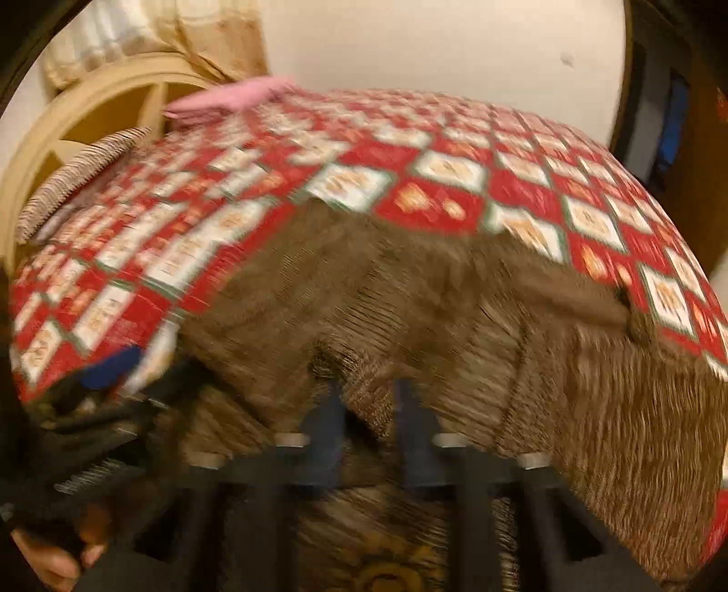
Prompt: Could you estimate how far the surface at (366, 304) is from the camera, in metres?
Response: 0.164

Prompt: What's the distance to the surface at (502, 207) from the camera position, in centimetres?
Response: 24.9

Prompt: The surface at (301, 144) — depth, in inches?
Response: 16.0

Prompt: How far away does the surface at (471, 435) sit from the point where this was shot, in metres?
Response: 0.118

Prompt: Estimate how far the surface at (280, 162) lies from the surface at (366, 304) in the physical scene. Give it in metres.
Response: 0.311

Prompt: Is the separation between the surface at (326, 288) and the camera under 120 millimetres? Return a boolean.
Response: false

